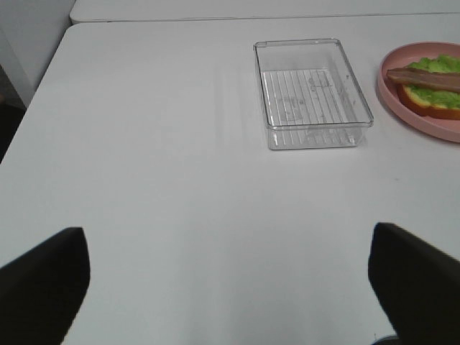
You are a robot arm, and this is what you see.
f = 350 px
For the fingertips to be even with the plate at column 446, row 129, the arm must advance 0.335 m.
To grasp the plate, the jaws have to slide right.
